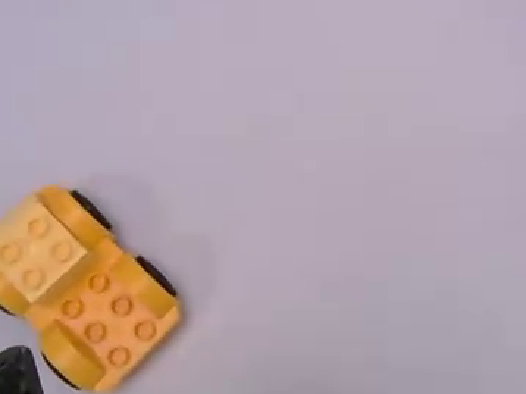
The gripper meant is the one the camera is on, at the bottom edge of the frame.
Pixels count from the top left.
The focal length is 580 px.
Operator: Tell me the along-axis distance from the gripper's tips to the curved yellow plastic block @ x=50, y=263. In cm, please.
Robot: Roughly 13.8 cm ahead of the tips.
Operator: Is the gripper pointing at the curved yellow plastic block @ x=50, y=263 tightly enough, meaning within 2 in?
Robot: No.
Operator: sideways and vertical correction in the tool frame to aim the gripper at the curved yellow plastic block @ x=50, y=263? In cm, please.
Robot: You'd move 12.0 cm to the left and 7.6 cm down.
